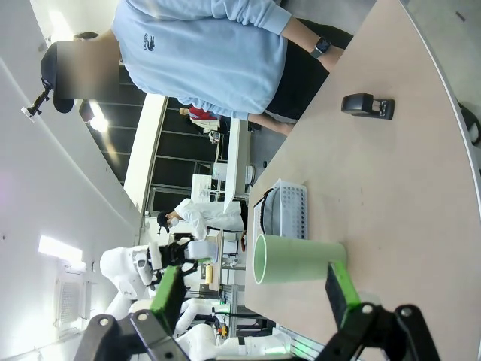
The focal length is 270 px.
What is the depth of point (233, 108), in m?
0.882
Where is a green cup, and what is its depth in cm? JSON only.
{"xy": [282, 259], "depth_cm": 42.5}
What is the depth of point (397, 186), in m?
0.344
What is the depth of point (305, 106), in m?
0.850
